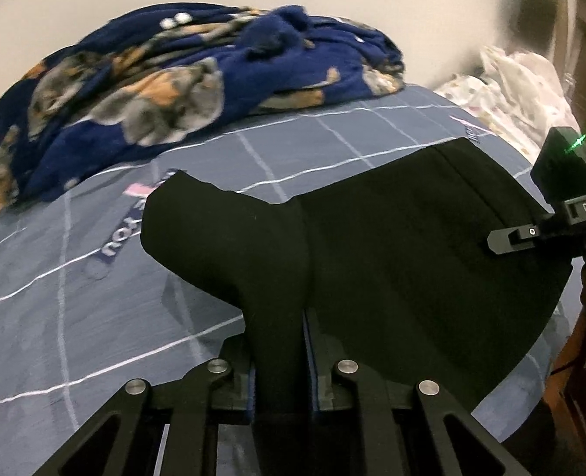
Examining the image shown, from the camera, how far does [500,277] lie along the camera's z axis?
0.150 m

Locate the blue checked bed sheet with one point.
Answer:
(40,299)

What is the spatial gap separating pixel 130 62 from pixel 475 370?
468mm

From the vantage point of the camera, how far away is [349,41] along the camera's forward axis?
1.358 feet

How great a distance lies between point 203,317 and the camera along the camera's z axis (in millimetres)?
192

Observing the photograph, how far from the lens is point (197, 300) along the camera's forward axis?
200mm

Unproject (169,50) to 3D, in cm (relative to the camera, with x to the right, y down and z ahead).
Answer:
(-17.1, -26.8, 28.4)

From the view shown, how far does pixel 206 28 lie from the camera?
30.5 centimetres

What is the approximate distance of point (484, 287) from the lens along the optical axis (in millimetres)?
148

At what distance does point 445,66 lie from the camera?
2.476 ft

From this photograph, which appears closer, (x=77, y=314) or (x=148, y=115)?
(x=77, y=314)

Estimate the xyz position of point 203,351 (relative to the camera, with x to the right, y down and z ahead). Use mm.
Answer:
(-64, 82, 175)

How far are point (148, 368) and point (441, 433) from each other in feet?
0.625

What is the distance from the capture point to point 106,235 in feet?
0.759

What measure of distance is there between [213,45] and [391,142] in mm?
312

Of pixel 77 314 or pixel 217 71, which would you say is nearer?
pixel 77 314

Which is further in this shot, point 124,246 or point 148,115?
point 148,115

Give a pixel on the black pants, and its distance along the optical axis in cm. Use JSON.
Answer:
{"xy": [389, 255], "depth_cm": 16.4}

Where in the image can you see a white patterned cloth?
(515, 85)

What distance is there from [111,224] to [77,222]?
54 mm
